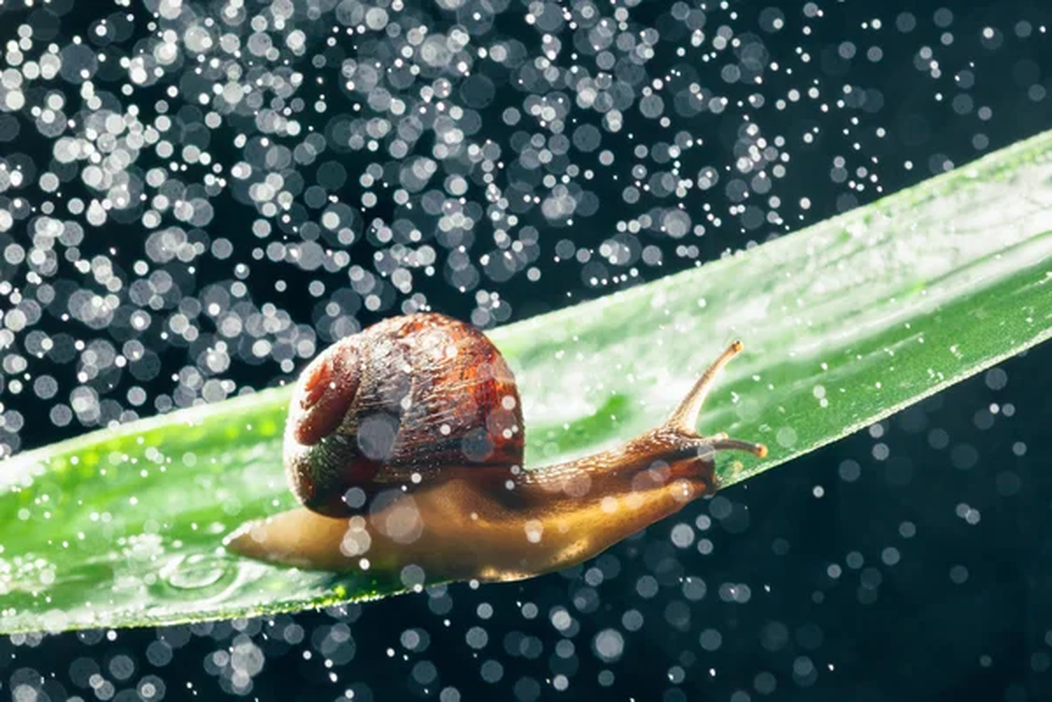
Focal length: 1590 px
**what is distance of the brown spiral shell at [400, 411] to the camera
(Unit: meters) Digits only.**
0.133

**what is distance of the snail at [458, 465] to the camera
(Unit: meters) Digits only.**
0.134

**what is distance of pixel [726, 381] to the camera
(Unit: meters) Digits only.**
0.129

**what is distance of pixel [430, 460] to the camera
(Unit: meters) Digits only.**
0.133

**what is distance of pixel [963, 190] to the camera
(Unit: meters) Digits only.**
0.128

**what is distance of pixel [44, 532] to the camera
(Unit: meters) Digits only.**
0.129

